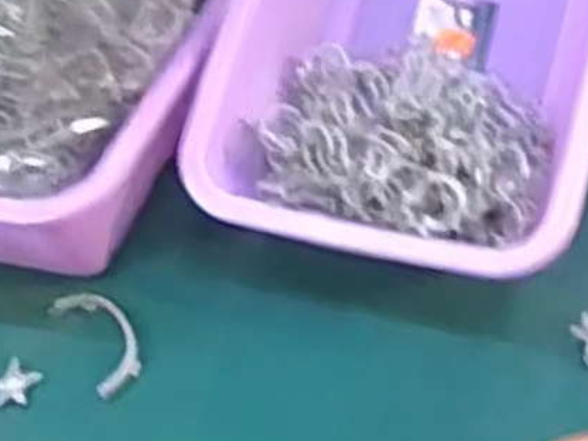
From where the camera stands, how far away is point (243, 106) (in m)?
0.543

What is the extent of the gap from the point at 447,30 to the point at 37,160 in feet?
0.737

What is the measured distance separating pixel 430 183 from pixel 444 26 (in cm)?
13.3

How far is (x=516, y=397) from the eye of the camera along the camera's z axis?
1.536 ft

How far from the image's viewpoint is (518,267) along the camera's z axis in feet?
1.523

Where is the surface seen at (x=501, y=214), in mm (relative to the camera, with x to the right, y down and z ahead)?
(94, -3, 475)

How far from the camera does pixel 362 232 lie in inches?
19.20

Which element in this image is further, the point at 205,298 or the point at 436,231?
the point at 205,298

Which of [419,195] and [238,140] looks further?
[238,140]

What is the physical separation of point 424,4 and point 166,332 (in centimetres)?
22.7

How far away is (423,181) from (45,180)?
185 millimetres

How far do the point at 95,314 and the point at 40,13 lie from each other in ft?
0.488

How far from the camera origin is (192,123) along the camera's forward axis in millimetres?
517

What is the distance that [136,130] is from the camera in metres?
0.515

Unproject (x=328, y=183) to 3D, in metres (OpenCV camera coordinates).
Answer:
(0.016, -0.018, 0.497)

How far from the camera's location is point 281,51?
57.3cm

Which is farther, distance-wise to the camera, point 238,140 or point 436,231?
point 238,140

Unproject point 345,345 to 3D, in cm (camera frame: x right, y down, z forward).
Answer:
(2.5, 6.0, 50.9)

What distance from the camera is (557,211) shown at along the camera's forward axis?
1.500 feet

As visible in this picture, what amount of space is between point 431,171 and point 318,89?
4.08 inches

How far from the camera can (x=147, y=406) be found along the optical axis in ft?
1.626
